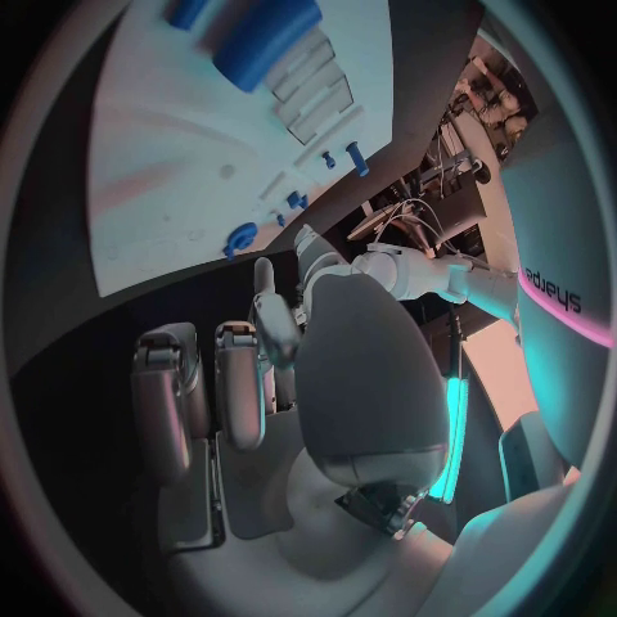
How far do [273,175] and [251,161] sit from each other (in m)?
0.05

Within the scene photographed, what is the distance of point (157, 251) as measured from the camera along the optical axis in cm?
18.1

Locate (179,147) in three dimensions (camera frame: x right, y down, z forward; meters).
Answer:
(-0.100, -0.104, 0.096)

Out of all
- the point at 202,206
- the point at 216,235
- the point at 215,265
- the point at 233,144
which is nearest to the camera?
the point at 233,144

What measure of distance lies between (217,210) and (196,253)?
0.313ft

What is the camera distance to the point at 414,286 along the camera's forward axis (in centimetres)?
36.0

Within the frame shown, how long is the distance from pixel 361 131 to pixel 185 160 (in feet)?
0.76

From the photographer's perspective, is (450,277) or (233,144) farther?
(450,277)

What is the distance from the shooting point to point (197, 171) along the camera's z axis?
0.427ft

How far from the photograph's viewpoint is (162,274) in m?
0.23

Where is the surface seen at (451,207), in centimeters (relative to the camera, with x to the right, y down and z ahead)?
(117.9, -63.7, 99.5)

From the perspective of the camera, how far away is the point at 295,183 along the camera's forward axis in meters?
0.25

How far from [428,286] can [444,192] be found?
125.2 centimetres

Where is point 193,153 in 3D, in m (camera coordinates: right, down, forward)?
(-0.096, -0.107, 0.111)

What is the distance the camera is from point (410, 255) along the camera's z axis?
357mm

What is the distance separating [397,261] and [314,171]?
24.1 cm

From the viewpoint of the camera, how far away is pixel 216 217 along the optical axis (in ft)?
0.71

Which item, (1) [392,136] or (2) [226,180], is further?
(1) [392,136]

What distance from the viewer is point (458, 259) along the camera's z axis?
37.2 cm

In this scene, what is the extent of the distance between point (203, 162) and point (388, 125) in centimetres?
28.5

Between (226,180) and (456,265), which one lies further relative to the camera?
(456,265)

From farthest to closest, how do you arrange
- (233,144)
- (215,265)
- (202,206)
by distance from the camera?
(215,265), (202,206), (233,144)

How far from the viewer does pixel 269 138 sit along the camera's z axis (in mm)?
147
